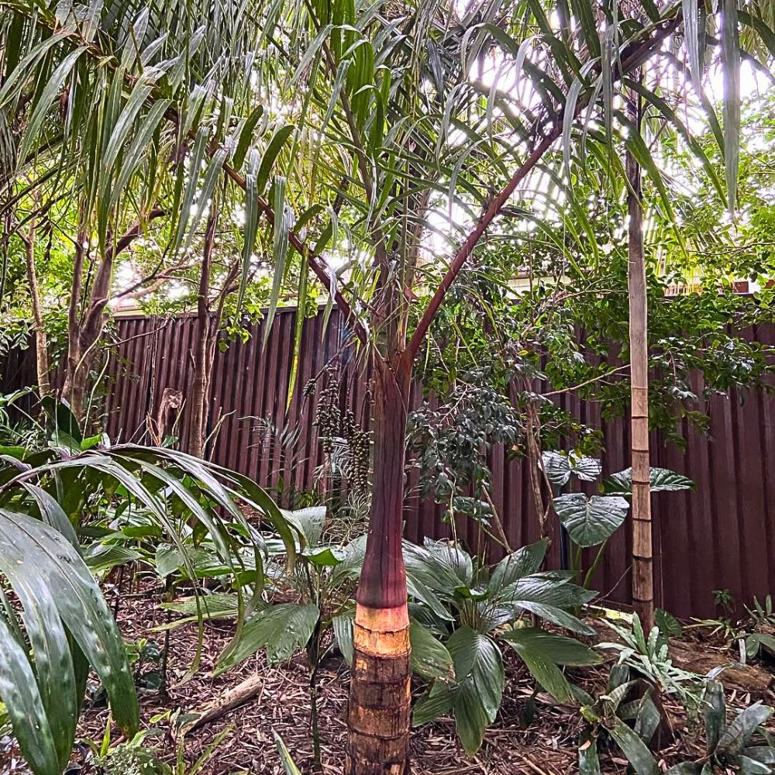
If I drew a straight line from the tall grass-like leaf at x=277, y=250 to the understory plant at x=490, y=623, how long would it be?
Options: 1.2 m | 0.8 m | 1.8 m | 2.7 m
1.8 m
What's the distance from my viewpoint to the tall grass-like leaf at x=277, y=250?
Options: 1.6 m | 0.7 m | 3.3 m
1.6 m
Please determine how far apart the broad green leaf at x=475, y=683 and point x=377, y=641 are.
Options: 0.2 m | 0.3 m | 0.6 m
0.6 m
Point x=747, y=604 from point x=391, y=481, distance?
Options: 2.4 m | 1.7 m
2.4 m
